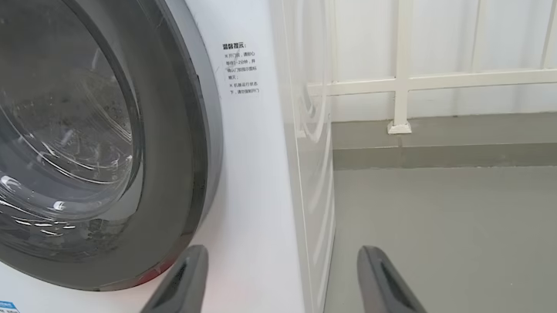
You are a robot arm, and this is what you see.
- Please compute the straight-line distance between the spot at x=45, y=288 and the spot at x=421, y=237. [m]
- I get 0.81 m.
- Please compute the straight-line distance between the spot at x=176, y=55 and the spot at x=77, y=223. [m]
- I get 0.30 m.
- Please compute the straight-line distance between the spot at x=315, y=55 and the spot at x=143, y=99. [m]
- I get 0.32 m.
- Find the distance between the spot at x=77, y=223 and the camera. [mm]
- Around 499 mm.
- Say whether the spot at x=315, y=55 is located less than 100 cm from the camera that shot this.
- Yes
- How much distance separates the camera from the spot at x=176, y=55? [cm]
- The camera is 34 cm from the spot at x=176, y=55.
